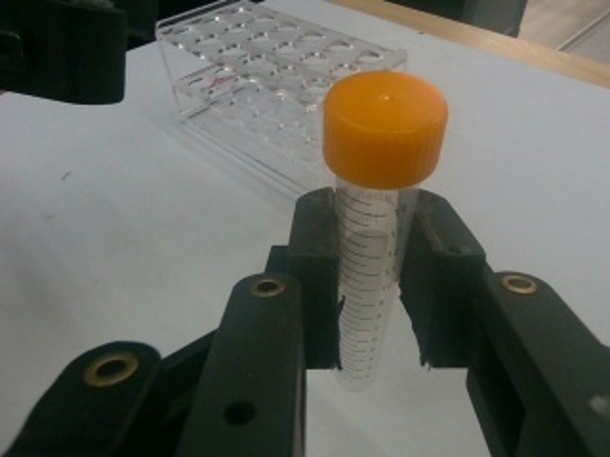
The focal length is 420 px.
how far the orange cap near (386,132) from the spot at (378,435)
approximately 0.150 meters
The spot at (4,318) is how far from the spot at (414,225)?
approximately 0.226 meters
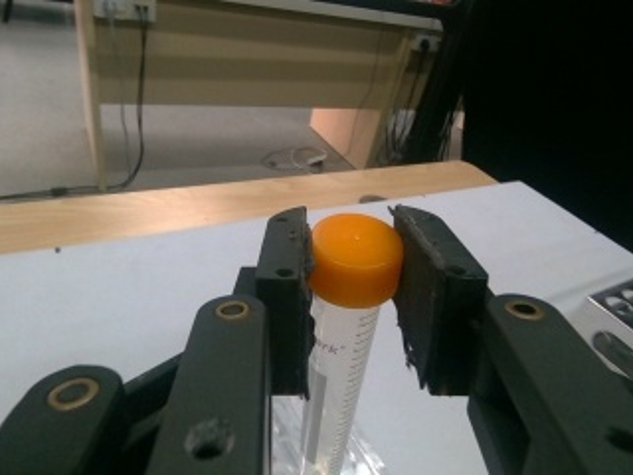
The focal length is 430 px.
how far the spot at (216,264) from the orange-capped tube near (353,287)
approximately 0.278 meters
The spot at (501,159) is how far from the spot at (578,38)?
approximately 0.394 meters
